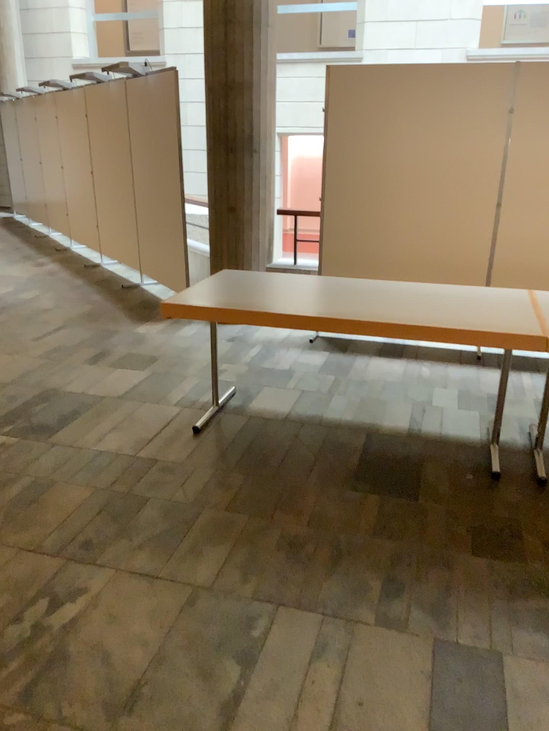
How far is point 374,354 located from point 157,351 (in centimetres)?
157

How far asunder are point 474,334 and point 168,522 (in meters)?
1.47

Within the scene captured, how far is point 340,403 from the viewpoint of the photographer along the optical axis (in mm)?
3627

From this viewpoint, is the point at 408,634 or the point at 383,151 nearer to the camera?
the point at 408,634

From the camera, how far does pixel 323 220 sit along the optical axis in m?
4.54

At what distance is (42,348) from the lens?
14.4 feet

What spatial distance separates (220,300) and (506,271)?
2.30 meters

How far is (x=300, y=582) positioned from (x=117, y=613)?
0.63 metres

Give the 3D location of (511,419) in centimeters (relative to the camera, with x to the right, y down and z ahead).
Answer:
(132, 32, 342)

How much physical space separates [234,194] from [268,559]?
322 cm

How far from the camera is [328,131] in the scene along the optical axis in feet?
14.1

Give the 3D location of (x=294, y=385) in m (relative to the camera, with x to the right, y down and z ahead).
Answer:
(0.12, 0.14, 3.86)

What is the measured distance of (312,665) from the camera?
5.99 feet

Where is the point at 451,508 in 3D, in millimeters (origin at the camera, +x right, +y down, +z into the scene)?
(752, 619, 2609)

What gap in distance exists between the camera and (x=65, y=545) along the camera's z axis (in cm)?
234

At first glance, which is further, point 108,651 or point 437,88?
point 437,88

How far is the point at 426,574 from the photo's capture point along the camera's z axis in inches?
87.4

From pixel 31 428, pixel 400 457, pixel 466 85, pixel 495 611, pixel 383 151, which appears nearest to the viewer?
pixel 495 611

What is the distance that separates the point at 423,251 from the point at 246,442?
2114mm

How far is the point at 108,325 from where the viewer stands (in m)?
4.94

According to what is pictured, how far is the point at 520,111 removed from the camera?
395 cm

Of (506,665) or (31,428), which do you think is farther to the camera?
(31,428)

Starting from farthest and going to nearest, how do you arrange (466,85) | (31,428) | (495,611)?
(466,85) → (31,428) → (495,611)
